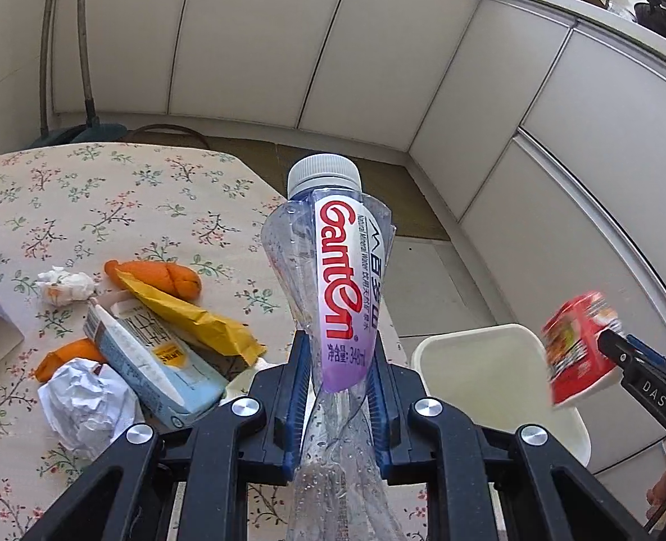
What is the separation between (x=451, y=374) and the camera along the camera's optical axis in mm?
431

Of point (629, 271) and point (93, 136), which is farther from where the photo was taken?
point (93, 136)

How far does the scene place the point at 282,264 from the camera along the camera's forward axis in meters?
0.112

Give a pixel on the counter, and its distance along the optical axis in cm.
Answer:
(58, 187), 31.3 cm

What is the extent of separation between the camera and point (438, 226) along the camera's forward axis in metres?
1.035

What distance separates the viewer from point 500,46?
2.311ft

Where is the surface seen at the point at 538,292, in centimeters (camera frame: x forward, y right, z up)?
(65.2, 44.0, -5.1)

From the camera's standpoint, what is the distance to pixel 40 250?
0.262 metres

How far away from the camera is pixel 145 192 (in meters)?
0.362

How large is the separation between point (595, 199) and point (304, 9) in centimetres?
82.3

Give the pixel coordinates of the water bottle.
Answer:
(339, 283)

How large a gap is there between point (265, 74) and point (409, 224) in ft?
1.970

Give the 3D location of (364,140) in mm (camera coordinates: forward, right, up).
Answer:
(1085, 103, 429)

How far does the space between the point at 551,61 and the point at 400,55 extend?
17.91 inches

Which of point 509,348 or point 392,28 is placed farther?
point 392,28

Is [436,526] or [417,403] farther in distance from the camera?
[417,403]

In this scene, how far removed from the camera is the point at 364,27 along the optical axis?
78.6 centimetres

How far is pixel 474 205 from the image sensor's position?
0.851 m

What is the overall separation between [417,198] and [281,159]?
458mm
